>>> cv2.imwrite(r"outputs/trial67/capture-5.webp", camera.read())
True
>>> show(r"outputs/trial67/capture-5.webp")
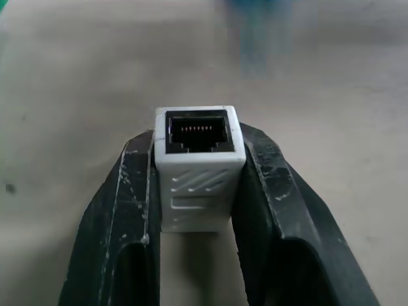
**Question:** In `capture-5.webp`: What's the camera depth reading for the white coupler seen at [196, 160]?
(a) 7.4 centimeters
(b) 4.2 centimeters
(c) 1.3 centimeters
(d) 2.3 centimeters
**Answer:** a

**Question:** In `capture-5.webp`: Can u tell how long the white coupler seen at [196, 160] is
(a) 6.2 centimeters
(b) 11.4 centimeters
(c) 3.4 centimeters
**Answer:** c

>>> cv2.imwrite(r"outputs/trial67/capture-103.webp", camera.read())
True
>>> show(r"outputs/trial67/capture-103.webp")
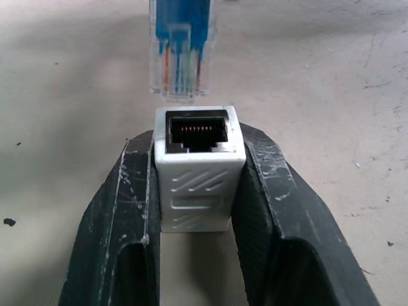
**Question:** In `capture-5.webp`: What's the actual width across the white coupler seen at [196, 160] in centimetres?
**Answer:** 2.0 centimeters

